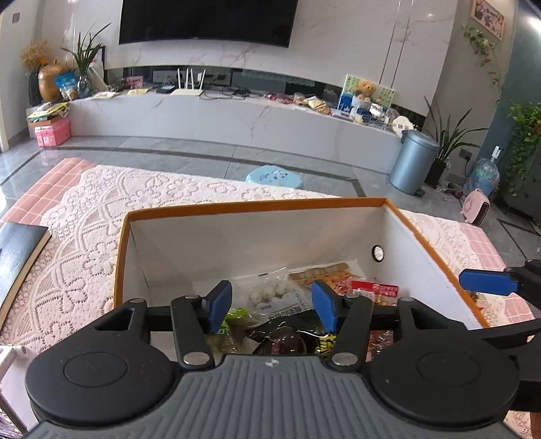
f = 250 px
Is it more than 0.11 m from the camera to point column 442, row 338? Answer: no
I'd like to know the distance between point column 192, row 188 and point column 86, row 272. Measure in m. Answer: That's roughly 0.24 m.
Find the distance between point column 212, row 181 and the camera. Measure in m. Answer: It's 0.47 m away.
For the log: distance between point column 212, row 181 and point column 299, row 276? Measure in m. Answer: Close to 0.26 m.
How far is point column 322, row 124 from where the picture was taken? Measure in m. Answer: It's about 1.47 m away.
Which is nearest the camera out of point column 192, row 188 and point column 299, row 276? Answer: Looks like point column 299, row 276.
Point column 86, row 272 is how far from the camera? Measure in m. Answer: Around 0.26 m.
